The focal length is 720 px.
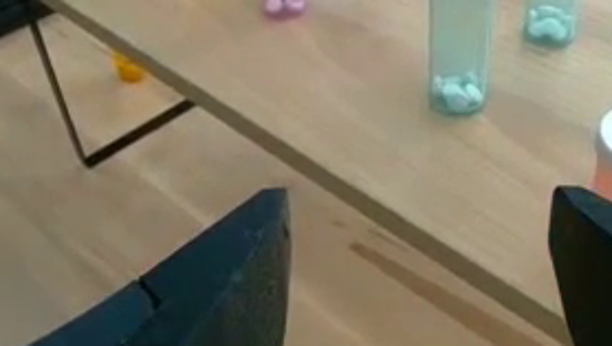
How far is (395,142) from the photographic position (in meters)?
0.273

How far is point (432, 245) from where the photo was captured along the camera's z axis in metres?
0.239

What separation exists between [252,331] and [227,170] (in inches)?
16.31

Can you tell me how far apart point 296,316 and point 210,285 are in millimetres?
334

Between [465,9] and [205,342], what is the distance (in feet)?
0.661

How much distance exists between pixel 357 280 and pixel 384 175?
166mm

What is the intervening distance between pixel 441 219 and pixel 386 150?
0.129 ft

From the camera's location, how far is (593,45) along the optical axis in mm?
306

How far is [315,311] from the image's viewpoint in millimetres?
403

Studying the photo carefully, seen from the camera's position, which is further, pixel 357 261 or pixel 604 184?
pixel 357 261

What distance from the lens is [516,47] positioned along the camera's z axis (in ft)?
1.021

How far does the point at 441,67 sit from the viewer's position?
0.271 metres

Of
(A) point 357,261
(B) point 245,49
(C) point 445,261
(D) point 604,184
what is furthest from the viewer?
(A) point 357,261

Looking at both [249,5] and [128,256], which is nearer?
[249,5]

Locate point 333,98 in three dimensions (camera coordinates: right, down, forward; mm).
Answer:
(12, -31, 296)

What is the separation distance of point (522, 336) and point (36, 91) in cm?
41.9

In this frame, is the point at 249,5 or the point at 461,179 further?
the point at 249,5

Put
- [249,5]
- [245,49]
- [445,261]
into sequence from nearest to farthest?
[445,261] < [245,49] < [249,5]

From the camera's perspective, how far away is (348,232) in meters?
0.442

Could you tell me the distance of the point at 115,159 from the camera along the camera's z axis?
515mm

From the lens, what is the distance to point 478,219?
0.788 ft

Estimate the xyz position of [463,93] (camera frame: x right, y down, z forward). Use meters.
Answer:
(0.062, -0.031, 0.275)

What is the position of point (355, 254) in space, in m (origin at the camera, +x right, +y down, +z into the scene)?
(0.031, 0.047, 0.430)
